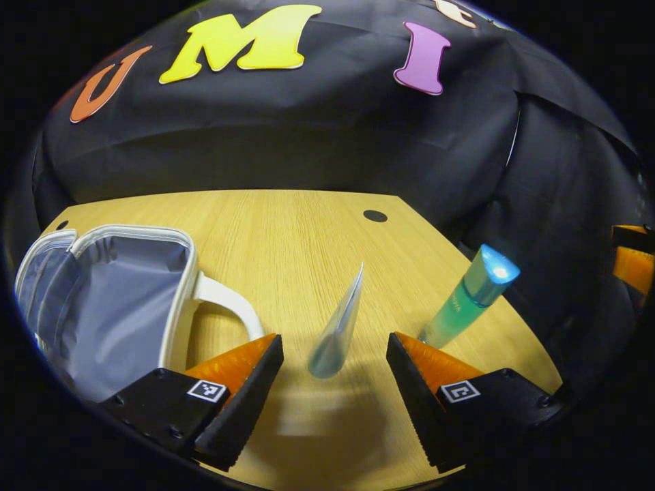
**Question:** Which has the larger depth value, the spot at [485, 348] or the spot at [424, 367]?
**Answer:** The spot at [485, 348].

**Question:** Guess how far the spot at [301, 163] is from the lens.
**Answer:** 44.9 cm.

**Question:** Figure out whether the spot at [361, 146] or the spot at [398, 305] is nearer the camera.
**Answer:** The spot at [398, 305].

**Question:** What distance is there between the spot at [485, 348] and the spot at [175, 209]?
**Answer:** 59.2 cm.

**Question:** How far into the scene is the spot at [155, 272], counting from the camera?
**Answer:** 20.5 cm.

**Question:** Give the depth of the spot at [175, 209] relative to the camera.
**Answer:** 35.9 cm.

